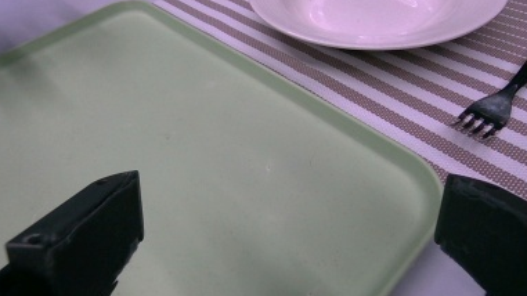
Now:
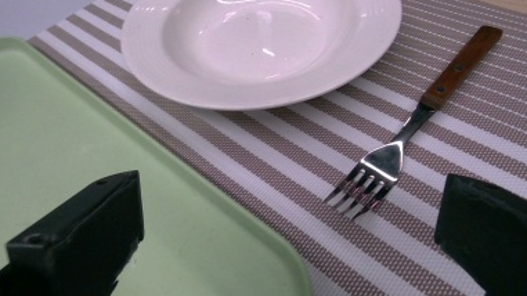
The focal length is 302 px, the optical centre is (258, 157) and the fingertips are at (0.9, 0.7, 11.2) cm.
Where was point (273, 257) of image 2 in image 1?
[397, 171]
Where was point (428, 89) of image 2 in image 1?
out of view
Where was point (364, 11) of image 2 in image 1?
out of view
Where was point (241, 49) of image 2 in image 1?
[347, 16]
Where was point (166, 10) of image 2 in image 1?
out of view
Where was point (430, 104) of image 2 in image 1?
out of view
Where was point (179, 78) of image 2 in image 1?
[293, 22]
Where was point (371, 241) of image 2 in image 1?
[487, 167]
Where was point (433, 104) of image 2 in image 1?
out of view
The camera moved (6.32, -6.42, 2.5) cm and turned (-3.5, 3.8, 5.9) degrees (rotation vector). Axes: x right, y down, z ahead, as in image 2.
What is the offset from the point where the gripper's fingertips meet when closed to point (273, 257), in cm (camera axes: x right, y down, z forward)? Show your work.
Same point in image 1: (397, 171)
Lens distortion: small
Without the rotation = (397, 171) rotated by (3.5, -3.8, -5.9) degrees = (373, 139)
Shift in y = 139 - 257 = -118 px
Pixels from centre = 139 - 157 = -18 px
Depth = (focal length * move down - pixels from centre * move ahead) / shift = (302 * (-6.42) - (-18) * 2.5) / (-118) = (-1938.84 - (-45)) / (-118) = -1893.84 / (-118) = 16.0 cm
Right of the camera = (x - centre x) * depth / focal length = (273 - 258) * 16.0 / 302 = 0.8 cm
Down from the camera = (y - centre y) * depth / focal length = (257 - 157) * 16.0 / 302 = 5.3 cm
Offset = (right, down, depth) - fingertips = (0.8, 5.3, 16.0) - (0.9, 0.7, 11.2) = (-0.1, 4.6, 4.8) cm
Between the fingers? no
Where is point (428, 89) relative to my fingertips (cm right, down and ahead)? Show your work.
Same point in image 1: out of view, so can't triangulate
Estimated depth ~ 20.0 cm
Right of the camera ~ 11.4 cm
Down from the camera ~ -4.6 cm
Offset = (right, down, depth) - fingertips = (11.4, -4.6, 20.0) - (0.9, 0.7, 11.2) = (10.5, -5.3, 8.8) cm
Between the fingers? no
